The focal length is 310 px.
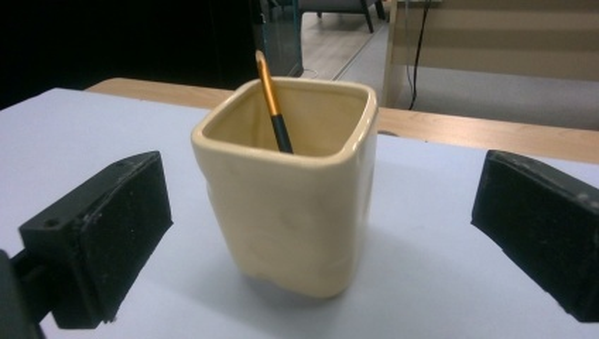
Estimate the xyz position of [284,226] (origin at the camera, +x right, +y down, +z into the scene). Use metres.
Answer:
(-0.007, 0.029, 0.153)

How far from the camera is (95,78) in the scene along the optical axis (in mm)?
1247

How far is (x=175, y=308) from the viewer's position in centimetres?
19.8

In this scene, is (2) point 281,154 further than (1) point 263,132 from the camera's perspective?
No

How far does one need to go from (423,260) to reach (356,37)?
3.02 metres

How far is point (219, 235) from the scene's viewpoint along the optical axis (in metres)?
0.24

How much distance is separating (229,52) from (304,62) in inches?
47.70

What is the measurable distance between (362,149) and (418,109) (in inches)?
71.29

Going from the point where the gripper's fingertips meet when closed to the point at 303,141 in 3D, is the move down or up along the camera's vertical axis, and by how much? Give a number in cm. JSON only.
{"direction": "up", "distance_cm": 2.5}

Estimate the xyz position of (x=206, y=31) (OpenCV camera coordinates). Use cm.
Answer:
(-38.3, -57.2, 127.2)

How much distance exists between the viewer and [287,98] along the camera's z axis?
198mm

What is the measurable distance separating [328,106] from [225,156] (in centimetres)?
8.0

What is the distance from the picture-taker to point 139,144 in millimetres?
359

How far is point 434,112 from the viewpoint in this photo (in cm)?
175.3

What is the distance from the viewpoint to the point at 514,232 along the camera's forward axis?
79 mm

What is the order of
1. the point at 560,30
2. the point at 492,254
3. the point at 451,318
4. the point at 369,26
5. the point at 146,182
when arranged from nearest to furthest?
1. the point at 146,182
2. the point at 451,318
3. the point at 492,254
4. the point at 560,30
5. the point at 369,26

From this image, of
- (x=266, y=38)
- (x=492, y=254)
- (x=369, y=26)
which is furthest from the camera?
(x=369, y=26)

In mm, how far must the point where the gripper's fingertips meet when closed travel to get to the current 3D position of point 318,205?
28

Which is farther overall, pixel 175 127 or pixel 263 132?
pixel 175 127

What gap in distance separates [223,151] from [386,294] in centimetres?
13.7

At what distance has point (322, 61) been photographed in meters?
2.47

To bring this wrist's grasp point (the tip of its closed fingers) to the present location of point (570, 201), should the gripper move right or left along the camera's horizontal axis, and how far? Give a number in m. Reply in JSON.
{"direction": "right", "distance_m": 0.048}

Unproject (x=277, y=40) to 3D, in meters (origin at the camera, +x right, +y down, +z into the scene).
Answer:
(-0.119, -0.713, 1.694)

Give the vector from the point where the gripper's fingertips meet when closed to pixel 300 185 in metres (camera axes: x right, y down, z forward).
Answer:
(-0.008, 0.001, 0.020)

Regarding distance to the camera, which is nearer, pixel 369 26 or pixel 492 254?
pixel 492 254

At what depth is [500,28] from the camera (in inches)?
46.71

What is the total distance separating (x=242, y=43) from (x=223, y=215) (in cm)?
138.7
